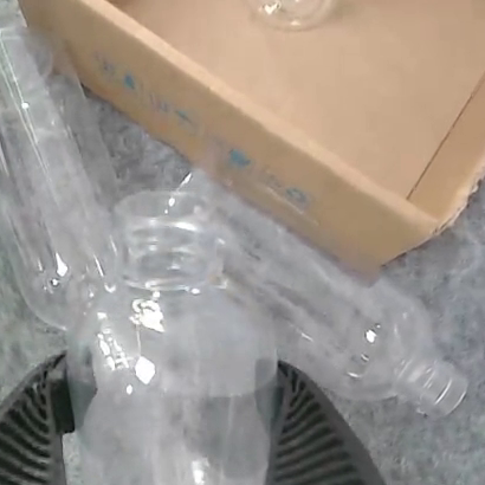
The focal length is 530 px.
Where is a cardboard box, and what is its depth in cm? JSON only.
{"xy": [360, 124], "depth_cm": 21.9}
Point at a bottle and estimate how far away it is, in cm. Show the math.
Location: (205, 434)
Opposite edges: (69, 379), (275, 379)
Apparent size = 275 - 69 = 206 px
Actual size ≈ 4.8 cm
Depth = focal length · actual size / apparent size = 530 · 4.8 / 206 = 12.3 cm
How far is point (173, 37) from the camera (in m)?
0.221
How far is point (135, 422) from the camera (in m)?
0.123
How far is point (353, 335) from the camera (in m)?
0.197
